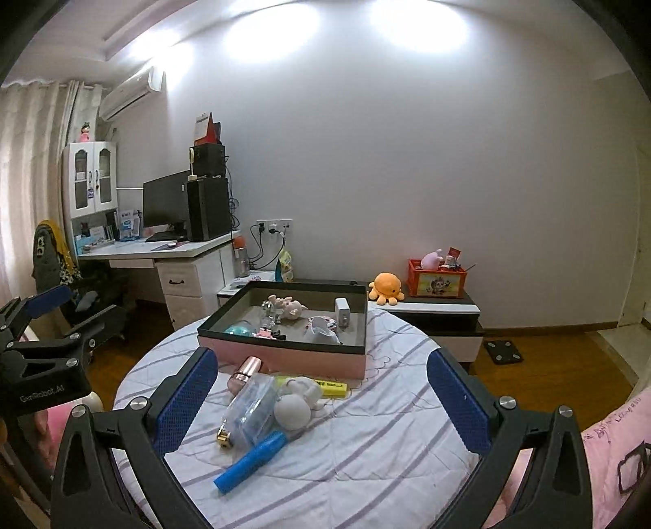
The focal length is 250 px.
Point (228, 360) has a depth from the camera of 0.39 metres.
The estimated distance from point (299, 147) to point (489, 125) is 1.24 metres.
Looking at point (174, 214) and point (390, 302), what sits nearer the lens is point (390, 302).
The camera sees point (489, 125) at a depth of 1.09 metres.
